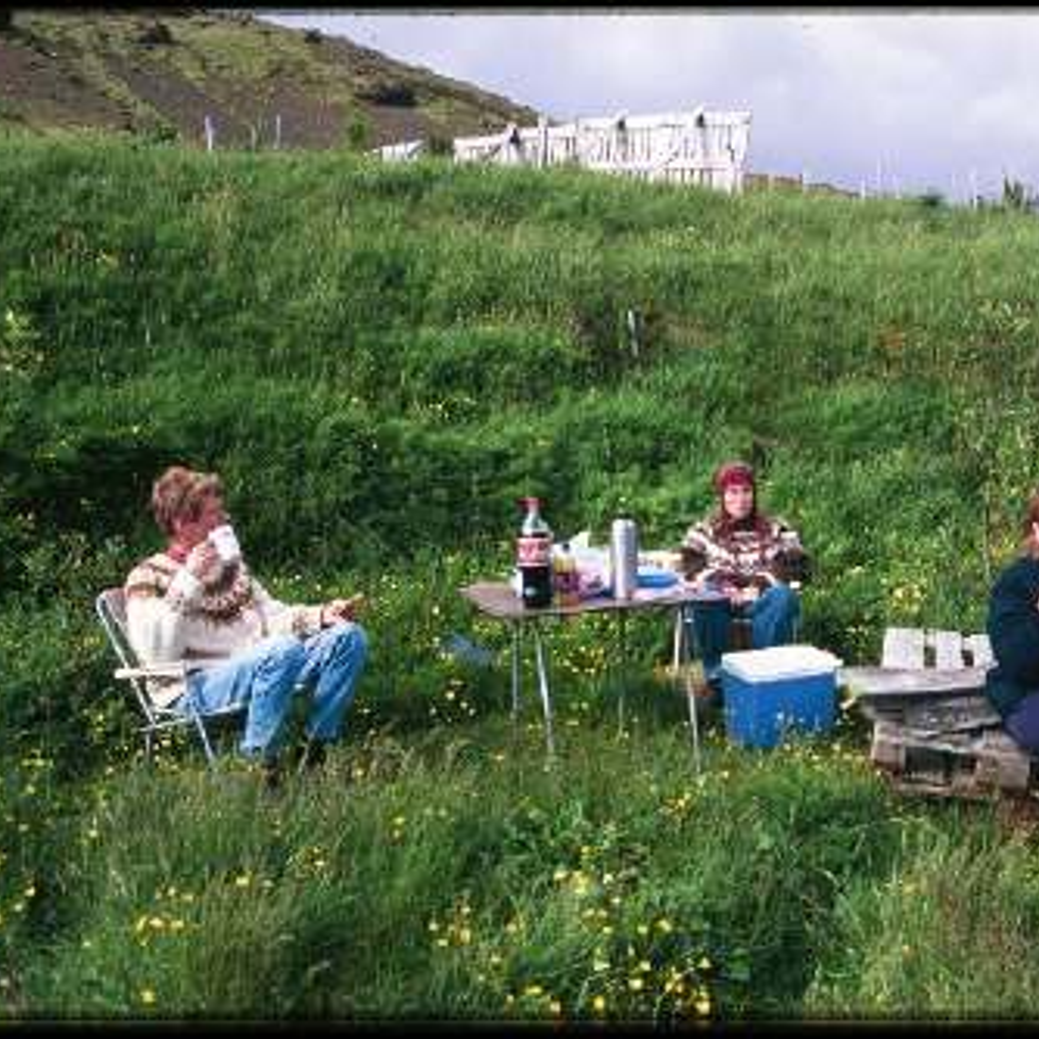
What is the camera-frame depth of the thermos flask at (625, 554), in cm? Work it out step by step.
Opposite edges: (624, 517), (624, 601)
Physical size parallel to the image plane ≈ 36.2 cm
Size in pixels = 601 - 517 = 84 px
Focal length ≈ 1430 px
Depth = focal length · physical size / size in pixels = 1430 · 36.2 / 84 = 616.3 cm
